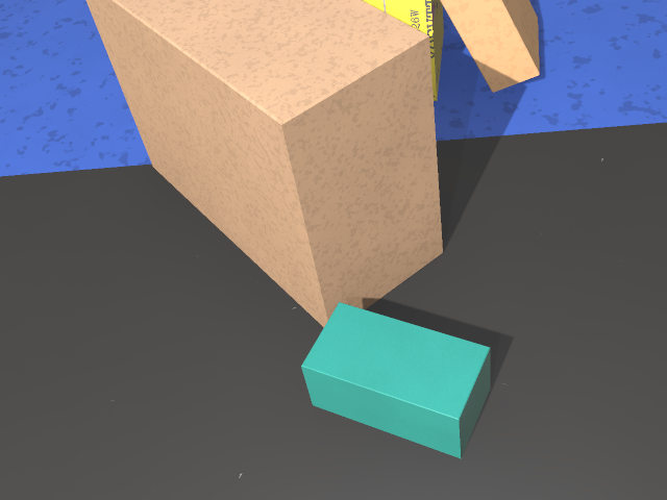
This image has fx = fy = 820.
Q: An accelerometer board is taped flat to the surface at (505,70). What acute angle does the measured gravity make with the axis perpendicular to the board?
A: 90°
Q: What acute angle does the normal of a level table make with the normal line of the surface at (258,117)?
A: 90°
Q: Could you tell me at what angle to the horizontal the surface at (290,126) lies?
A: 89°
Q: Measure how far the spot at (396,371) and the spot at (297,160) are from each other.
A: 85 millimeters
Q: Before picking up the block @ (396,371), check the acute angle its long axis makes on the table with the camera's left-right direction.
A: 26°
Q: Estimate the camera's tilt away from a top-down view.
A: 43°
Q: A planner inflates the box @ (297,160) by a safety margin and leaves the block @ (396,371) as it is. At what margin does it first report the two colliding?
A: 8 millimeters
